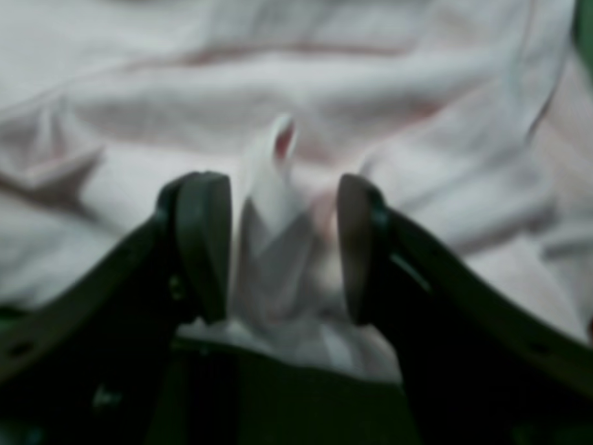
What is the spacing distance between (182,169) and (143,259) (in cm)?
7.6

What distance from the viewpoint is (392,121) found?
5.54 inches

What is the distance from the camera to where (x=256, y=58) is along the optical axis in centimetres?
14.5

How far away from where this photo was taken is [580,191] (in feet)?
0.451

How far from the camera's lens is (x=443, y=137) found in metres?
0.137

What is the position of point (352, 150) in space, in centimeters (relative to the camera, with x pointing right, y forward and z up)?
(2.2, 14.4, 2.9)

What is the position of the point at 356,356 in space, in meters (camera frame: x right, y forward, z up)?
(0.021, 0.124, -0.047)

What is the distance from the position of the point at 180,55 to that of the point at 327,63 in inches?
2.37

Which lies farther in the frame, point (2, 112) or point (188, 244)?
point (2, 112)

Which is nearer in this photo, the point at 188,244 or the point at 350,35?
the point at 188,244

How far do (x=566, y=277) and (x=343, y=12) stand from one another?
13.6cm

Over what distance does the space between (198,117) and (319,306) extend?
8.8 centimetres

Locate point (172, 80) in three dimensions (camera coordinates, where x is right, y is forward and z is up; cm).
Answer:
(-5.0, 14.2, 5.7)

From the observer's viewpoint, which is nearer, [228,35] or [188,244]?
[188,244]

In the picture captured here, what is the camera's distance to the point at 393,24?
0.149 meters

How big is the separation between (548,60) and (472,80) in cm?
4.2

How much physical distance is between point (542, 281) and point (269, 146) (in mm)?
113

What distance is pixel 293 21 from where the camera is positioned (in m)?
0.145

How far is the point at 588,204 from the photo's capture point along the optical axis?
0.136 metres

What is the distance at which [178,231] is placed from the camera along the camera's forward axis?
82 millimetres

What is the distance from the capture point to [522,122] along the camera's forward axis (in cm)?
13.8
